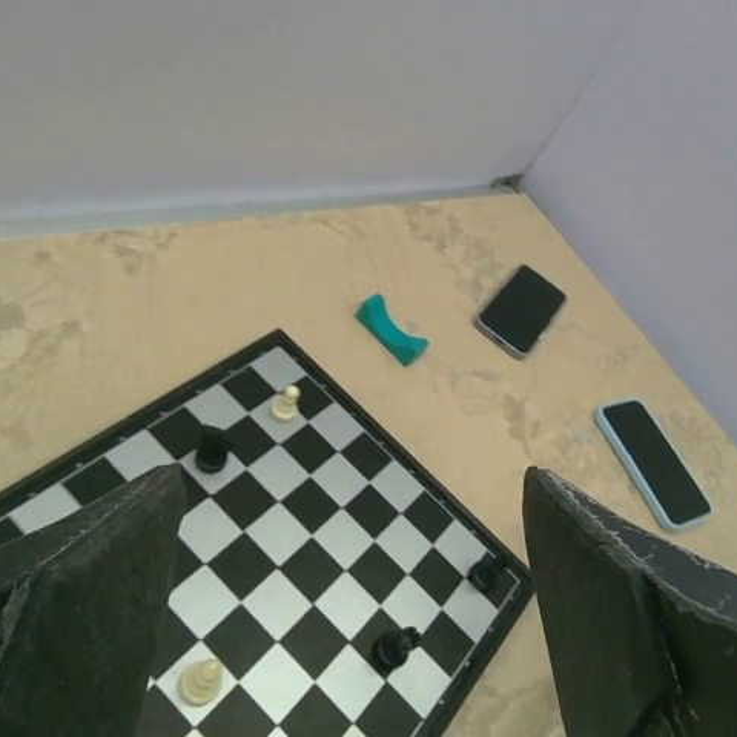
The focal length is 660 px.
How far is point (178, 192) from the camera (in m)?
0.664
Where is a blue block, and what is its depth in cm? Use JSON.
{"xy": [403, 344], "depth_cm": 65.6}
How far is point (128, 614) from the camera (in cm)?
11.5
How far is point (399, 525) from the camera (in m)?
0.524
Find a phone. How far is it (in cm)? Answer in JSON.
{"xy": [677, 502], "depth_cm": 68.2}
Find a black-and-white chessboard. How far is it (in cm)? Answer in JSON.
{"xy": [330, 544], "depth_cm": 49.1}
